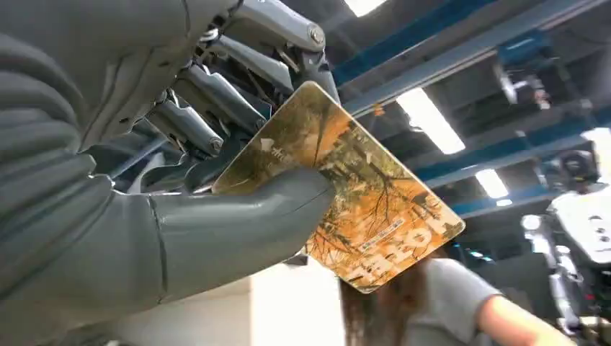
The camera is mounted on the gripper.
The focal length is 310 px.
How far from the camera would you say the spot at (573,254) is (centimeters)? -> 136.6cm.
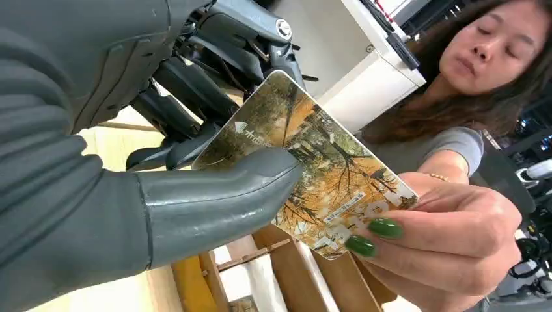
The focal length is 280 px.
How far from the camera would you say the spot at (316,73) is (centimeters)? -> 65.7cm.
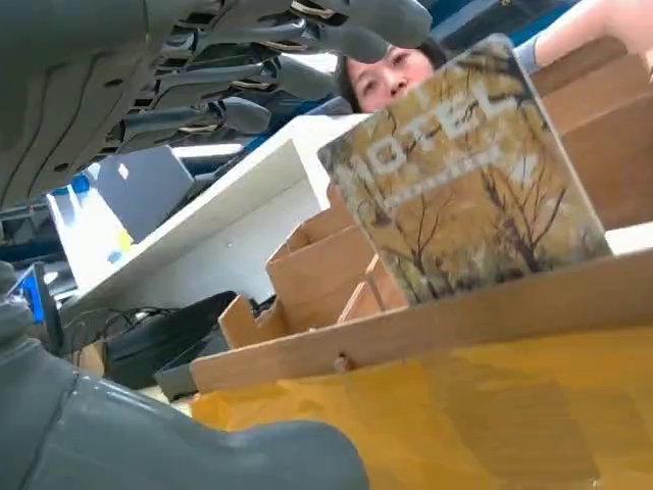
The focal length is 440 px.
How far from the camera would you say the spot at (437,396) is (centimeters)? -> 12.8cm.
